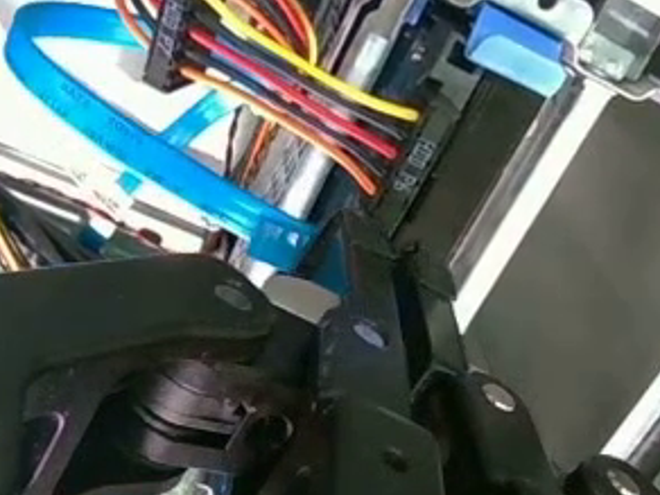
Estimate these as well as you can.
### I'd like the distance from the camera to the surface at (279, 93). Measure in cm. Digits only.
16.1

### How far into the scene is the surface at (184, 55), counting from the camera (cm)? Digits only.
16.6

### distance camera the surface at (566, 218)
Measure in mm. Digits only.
288

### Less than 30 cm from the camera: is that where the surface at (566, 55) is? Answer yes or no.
yes

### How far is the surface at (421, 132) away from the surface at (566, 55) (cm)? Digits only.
2.9

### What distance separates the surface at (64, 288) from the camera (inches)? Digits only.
3.7

